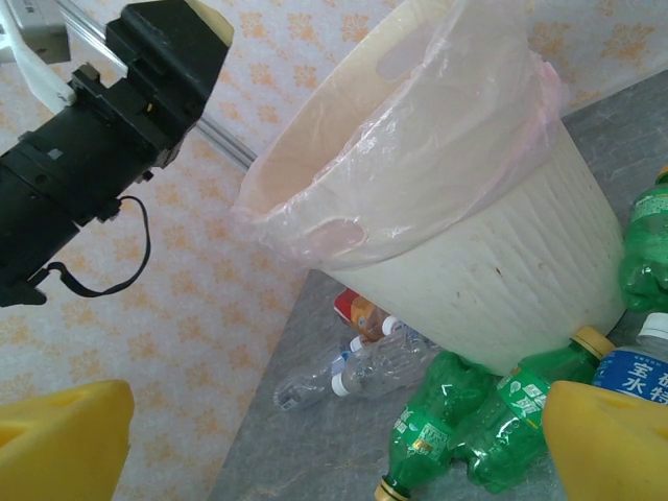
<question>Does the orange-red labelled bottle located at column 360, row 313 sit beyond the 300 mm mark from the camera? Reply YES or NO.</question>
<answer>YES</answer>
<question>Depth reading at point column 406, row 65, in mm?</question>
<answer>431 mm</answer>
<question>How far back from the lens is point column 15, row 354, in mm?</question>
<answer>638 mm</answer>
<question>Going by depth from the camera, is point column 290, row 329 the nearer one relative to point column 294, row 471? Reply YES or NO.</question>
<answer>NO</answer>
<question>i need the depth for point column 424, row 111
Measure in mm.</question>
<answer>224 mm</answer>
<question>Determine whether point column 645, row 102 is located at a distance greater than 900 mm from the camera. Reply YES or NO.</question>
<answer>NO</answer>
